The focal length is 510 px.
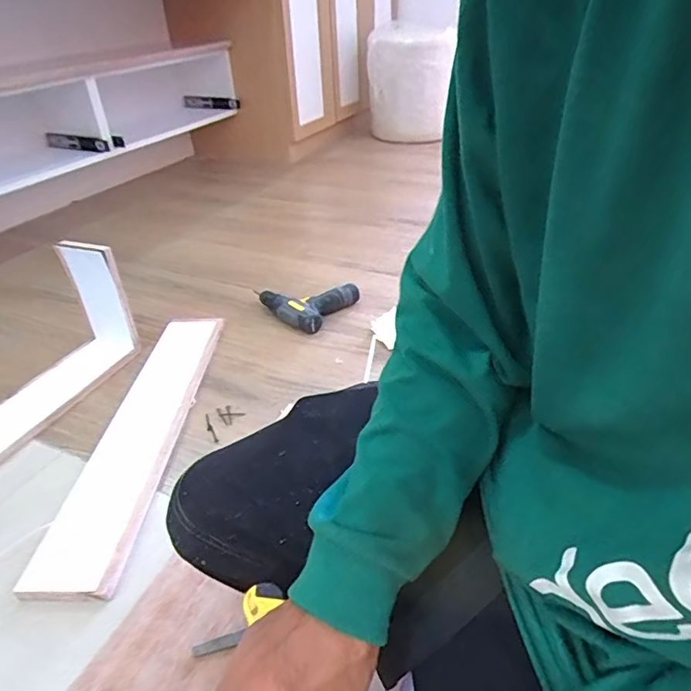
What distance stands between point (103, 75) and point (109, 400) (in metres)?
1.08

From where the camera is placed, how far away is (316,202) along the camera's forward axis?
195.7 cm

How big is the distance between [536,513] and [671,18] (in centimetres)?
27.2

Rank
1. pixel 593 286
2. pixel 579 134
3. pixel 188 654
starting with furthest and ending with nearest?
pixel 188 654, pixel 593 286, pixel 579 134

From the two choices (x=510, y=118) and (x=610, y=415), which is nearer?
(x=510, y=118)

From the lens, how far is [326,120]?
2363mm

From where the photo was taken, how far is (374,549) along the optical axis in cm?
33.2

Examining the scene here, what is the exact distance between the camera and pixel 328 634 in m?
0.32

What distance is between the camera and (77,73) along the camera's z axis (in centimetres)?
146.4

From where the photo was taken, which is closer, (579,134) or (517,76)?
(579,134)

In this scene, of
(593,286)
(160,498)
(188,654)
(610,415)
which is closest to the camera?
(593,286)

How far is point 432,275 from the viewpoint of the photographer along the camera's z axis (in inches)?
13.86

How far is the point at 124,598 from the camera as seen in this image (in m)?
0.65

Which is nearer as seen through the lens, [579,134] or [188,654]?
[579,134]

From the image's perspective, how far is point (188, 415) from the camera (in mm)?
912

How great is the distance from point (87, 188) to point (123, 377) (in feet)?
3.43

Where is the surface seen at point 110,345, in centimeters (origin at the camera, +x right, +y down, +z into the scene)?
(-48.4, -0.1, 105.3)

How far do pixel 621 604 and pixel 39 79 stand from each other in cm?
167.0

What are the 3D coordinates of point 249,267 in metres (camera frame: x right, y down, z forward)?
(-0.263, -0.214, 1.398)

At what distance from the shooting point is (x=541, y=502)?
33.6cm

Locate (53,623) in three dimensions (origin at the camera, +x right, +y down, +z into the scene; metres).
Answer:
(-0.355, 0.338, 0.623)

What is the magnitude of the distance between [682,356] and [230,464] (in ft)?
1.27

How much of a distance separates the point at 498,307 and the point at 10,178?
1483 millimetres
